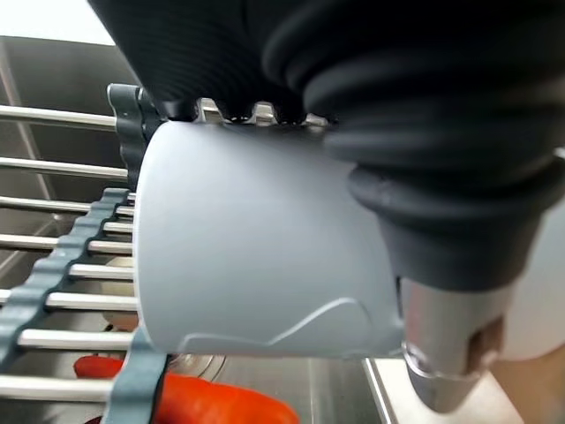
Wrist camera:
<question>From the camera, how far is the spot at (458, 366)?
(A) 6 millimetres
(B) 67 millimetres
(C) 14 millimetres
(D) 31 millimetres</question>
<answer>B</answer>
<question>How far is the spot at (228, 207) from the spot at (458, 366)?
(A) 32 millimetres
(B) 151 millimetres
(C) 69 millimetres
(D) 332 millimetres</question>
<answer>C</answer>
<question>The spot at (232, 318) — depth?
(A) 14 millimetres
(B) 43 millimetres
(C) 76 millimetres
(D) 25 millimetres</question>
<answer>C</answer>
